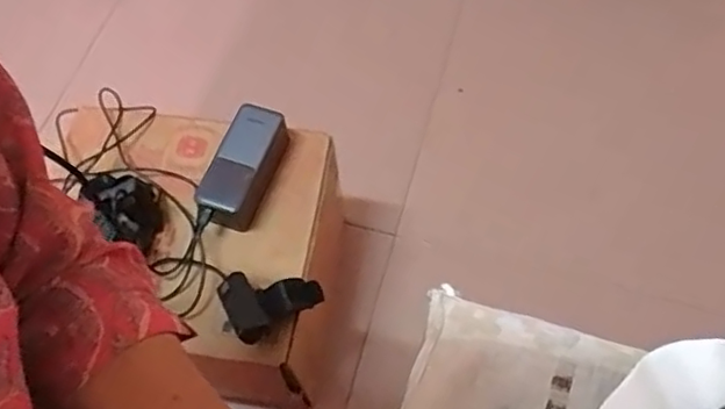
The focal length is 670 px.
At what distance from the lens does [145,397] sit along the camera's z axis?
33.2cm

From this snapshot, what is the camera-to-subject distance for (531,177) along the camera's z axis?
70.27 inches

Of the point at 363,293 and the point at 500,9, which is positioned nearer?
the point at 363,293

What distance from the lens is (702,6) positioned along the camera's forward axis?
1.532 metres

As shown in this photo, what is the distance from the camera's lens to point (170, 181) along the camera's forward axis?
747 millimetres

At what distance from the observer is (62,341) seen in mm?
350

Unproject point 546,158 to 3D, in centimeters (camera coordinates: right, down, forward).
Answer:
(48.5, -12.1, 176.7)

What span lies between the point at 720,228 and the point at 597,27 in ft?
1.926

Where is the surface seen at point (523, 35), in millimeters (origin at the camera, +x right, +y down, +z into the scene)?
(419, -441, 1750)

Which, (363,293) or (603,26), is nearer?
(363,293)

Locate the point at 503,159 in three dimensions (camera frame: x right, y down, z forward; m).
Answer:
(0.379, -0.120, 1.802)

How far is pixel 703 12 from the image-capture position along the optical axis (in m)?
1.525

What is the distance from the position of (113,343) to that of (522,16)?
1.591 m

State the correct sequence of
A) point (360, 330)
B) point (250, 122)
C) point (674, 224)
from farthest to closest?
point (674, 224)
point (360, 330)
point (250, 122)

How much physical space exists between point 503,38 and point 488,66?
82 mm

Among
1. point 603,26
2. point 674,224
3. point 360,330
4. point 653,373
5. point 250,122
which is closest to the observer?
point 653,373

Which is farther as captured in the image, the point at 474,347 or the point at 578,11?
the point at 578,11

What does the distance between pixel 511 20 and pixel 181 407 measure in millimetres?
1609

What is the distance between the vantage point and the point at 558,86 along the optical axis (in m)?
1.726

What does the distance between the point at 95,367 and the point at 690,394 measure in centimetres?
31.1

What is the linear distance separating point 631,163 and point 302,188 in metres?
1.157

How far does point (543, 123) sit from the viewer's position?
5.714 ft

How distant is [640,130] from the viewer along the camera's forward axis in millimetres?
1641
